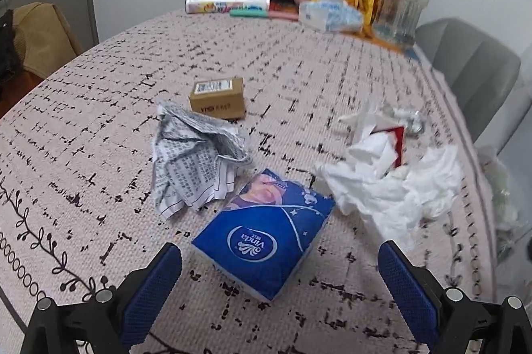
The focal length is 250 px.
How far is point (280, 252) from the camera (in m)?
0.124
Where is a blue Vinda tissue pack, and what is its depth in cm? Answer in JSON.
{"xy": [265, 237], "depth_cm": 12.8}
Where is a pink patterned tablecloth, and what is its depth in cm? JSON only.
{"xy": [78, 167], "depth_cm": 16.2}
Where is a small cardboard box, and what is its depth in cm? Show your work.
Position in the image: (218, 103)
Endpoints: (189, 103), (244, 97)
Span in pixels = sqrt((244 - 189)^2 + (103 - 97)^2) = 55 px
Actual span: about 4.7 cm
Depth = focal length * actual span / span in pixels = 250 * 4.7 / 55 = 21.4 cm
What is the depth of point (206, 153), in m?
0.141
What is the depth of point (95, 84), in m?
0.248
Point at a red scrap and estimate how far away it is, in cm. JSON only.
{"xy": [397, 139], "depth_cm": 19.9}
